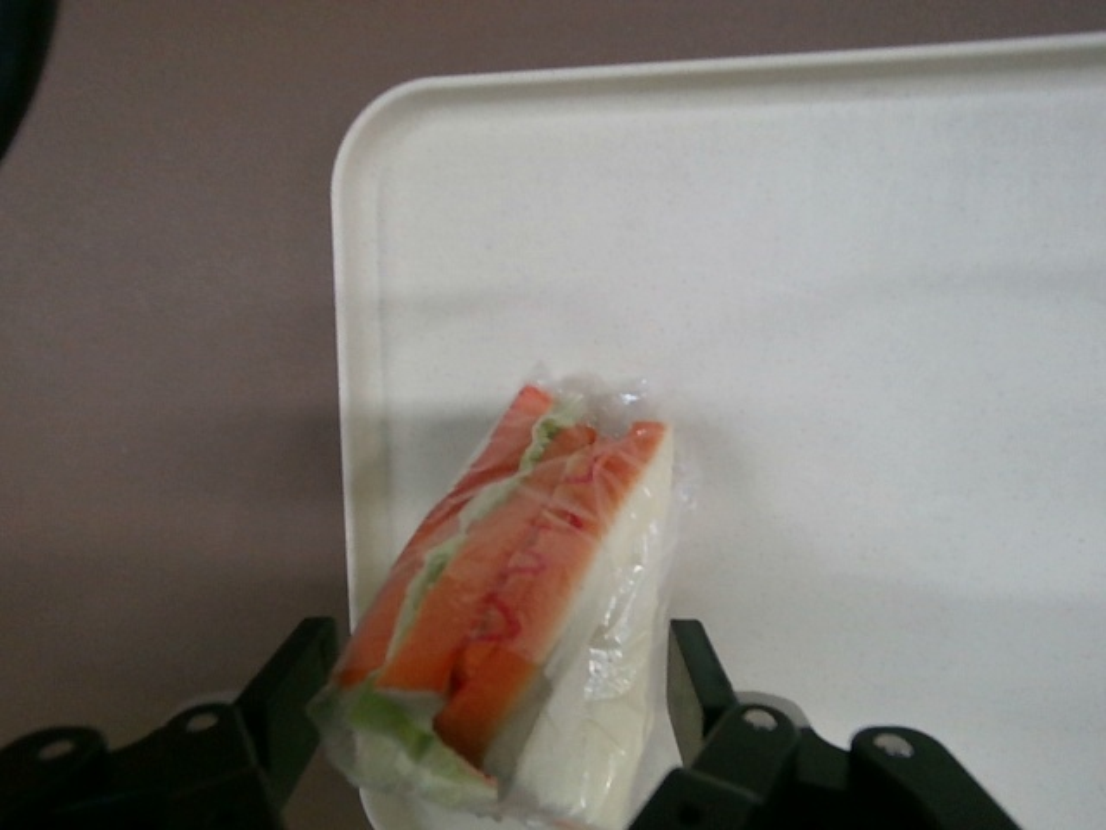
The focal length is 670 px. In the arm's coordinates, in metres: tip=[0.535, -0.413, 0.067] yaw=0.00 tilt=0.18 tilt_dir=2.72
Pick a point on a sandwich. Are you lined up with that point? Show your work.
Sandwich: pixel (521, 597)
Where the gripper would land: (508, 638)
Offset right in the image ≈ 0.009 m
Offset up in the image ≈ 0.020 m
Image right, in the arm's axes = (cos(yaw), sin(yaw)) = (cos(0.00), sin(0.00)) = (1.000, 0.000)
Image up, in the arm's axes = (-sin(yaw), cos(yaw)) = (0.000, 1.000)
Move = offset right × image right + offset up × image up = 0.009 × (1.000, 0.000) + 0.020 × (0.000, 1.000) = (0.009, 0.020) m
New position = tip + move = (0.535, -0.413) + (0.009, 0.020) = (0.544, -0.393) m
Length of the move = √(0.009² + 0.020²) = 0.022 m
Lined up (within 0.02 m)? 0.022 ≥ 0.02, so no
